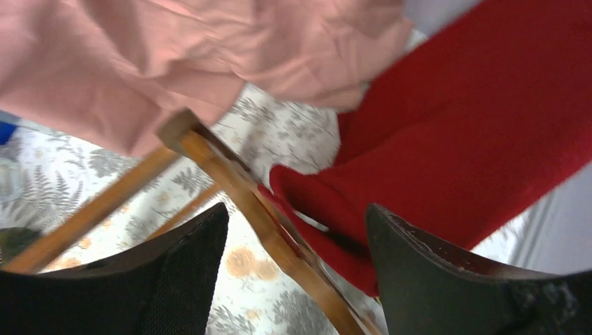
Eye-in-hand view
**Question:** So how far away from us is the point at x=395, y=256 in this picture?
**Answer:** Estimated at 10.4cm.

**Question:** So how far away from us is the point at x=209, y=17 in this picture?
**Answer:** Estimated at 28.2cm.

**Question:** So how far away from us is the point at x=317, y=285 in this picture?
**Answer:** Estimated at 21.4cm.

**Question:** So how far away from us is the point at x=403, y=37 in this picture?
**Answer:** Estimated at 45.5cm.

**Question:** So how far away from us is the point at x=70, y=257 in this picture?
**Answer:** Estimated at 45.2cm.

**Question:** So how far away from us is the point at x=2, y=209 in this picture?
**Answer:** Estimated at 45.9cm.

